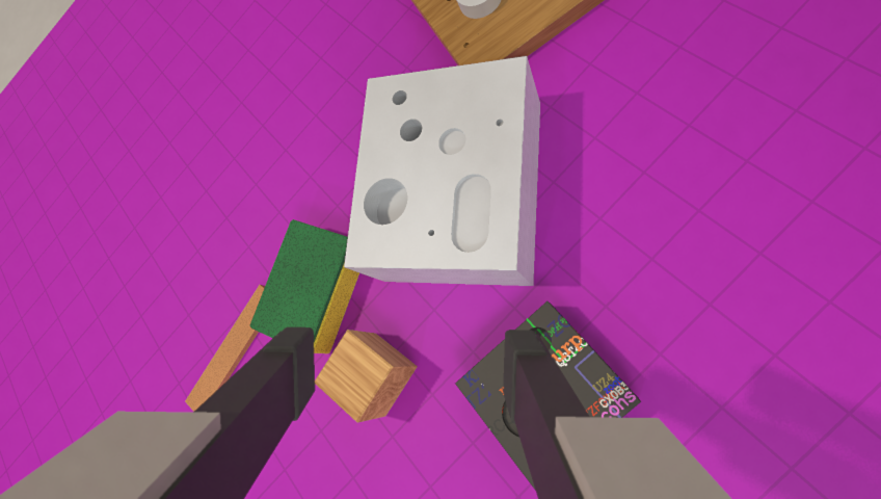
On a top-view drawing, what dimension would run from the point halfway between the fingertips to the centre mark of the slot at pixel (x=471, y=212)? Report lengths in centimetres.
9.7
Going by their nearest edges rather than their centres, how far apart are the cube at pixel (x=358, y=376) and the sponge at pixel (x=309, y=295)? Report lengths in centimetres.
2.5
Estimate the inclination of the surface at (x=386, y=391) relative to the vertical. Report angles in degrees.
0
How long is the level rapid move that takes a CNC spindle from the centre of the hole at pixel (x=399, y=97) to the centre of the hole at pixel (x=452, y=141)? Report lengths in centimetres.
5.9
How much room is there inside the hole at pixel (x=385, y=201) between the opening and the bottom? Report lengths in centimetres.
2.1
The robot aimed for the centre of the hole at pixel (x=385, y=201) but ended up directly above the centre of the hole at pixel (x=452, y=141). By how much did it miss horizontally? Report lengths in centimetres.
6.3
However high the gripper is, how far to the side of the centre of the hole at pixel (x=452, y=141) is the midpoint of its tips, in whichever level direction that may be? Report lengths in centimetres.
15.2
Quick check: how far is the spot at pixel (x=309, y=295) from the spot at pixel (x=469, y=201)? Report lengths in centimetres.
15.3
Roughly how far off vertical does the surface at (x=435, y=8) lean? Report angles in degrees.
90
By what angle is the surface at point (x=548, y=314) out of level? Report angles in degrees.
0
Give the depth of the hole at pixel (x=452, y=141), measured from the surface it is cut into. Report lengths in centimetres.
0.5
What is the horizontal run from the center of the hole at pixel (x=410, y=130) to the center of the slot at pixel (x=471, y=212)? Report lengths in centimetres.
8.1
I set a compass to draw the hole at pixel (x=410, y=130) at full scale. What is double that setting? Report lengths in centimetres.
1.8
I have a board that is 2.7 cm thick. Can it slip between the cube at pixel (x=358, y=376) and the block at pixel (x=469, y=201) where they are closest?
yes
